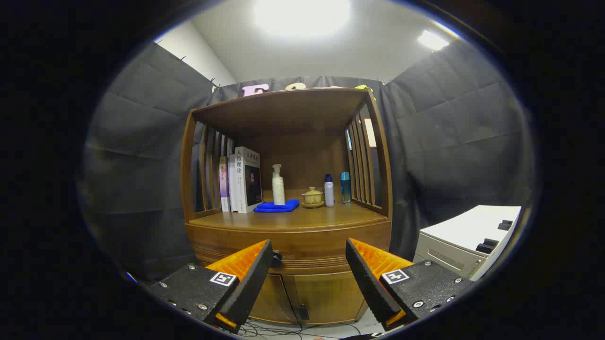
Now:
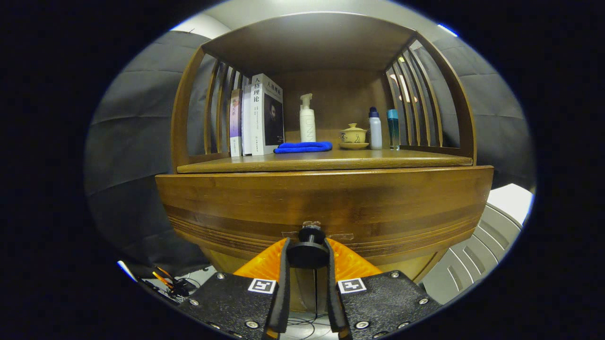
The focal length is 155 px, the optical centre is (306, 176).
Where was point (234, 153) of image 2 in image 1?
[225, 209]
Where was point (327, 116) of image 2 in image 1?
[295, 176]
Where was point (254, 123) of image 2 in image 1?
[238, 189]
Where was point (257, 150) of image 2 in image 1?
[242, 210]
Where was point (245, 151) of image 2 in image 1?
[232, 208]
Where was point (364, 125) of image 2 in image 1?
[324, 183]
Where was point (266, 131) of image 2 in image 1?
[248, 196]
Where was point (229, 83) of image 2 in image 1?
[217, 147]
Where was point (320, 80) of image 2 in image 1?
[290, 145]
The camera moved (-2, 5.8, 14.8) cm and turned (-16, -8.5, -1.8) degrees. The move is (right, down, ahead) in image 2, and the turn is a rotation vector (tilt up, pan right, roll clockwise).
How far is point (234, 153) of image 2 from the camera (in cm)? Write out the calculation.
Match in image 1: (225, 209)
Lens distortion: too large to triangulate
Depth ≈ 39.2 cm
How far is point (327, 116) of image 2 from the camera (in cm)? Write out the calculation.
Match in image 1: (295, 176)
Lens distortion: too large to triangulate
Depth ≈ 48.4 cm
